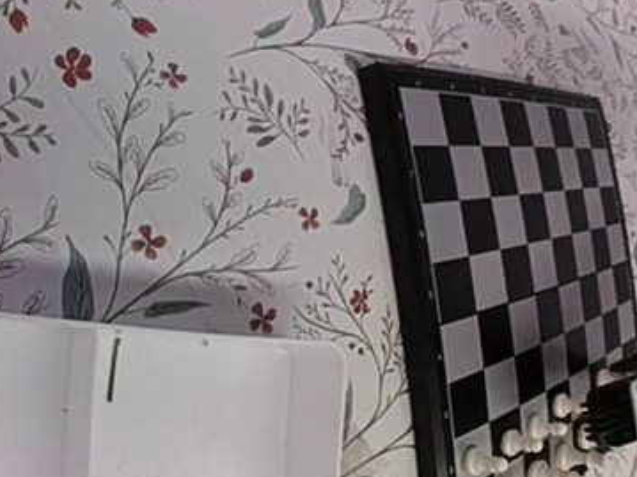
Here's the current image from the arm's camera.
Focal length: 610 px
Point (510, 224) is farther from the camera than point (219, 71) by 0.095 meters.
Measured from the camera, the farther of point (164, 98) and point (554, 465) is point (554, 465).
The distance from the camera to point (293, 286) comes out to 0.280 meters.
The distance from the camera to point (268, 298) comes out to 0.270 meters.
Point (263, 415) has a depth from the camera of 0.258 meters.
